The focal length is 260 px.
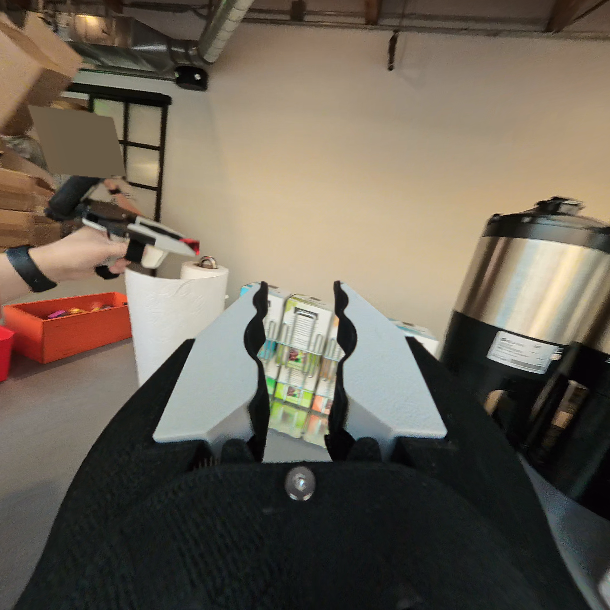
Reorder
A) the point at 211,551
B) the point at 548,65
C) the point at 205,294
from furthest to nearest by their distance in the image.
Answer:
the point at 548,65
the point at 205,294
the point at 211,551

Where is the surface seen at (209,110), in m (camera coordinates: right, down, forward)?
(-0.924, -1.893, 2.485)

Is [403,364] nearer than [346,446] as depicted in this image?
Yes

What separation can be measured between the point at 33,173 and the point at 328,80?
2.193 meters

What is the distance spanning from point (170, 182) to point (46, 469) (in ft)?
9.925

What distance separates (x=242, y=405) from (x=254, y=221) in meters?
2.700

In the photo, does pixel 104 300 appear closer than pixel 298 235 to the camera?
Yes

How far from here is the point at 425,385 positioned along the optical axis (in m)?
0.075

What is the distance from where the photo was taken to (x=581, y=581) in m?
0.380

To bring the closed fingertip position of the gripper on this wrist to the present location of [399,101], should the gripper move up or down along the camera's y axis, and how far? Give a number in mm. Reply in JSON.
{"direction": "up", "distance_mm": 1636}

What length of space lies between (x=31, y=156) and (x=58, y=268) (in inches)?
64.18

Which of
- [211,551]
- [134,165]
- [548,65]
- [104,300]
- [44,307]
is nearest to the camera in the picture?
[211,551]

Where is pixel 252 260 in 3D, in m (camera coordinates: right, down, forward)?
(-0.542, -0.466, 2.654)

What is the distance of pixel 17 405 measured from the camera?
45.0 cm

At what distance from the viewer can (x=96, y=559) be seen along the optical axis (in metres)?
0.041

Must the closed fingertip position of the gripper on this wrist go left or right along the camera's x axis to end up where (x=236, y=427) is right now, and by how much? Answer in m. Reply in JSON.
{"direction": "left", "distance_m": 0.016}

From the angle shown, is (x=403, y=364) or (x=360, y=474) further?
(x=403, y=364)

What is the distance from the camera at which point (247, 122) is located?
2413mm

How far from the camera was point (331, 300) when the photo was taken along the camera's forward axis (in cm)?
249.3

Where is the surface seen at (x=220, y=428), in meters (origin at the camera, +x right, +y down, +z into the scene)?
(-0.021, 0.031, 0.064)

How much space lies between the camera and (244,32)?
2.273m

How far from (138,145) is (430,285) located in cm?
326.8

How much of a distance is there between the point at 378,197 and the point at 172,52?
210.6 cm

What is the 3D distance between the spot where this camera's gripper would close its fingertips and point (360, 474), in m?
0.113

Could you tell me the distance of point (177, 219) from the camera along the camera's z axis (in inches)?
110.10

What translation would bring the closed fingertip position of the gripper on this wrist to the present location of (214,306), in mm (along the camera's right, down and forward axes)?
(-166, 15, 320)

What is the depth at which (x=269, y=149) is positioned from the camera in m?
2.407
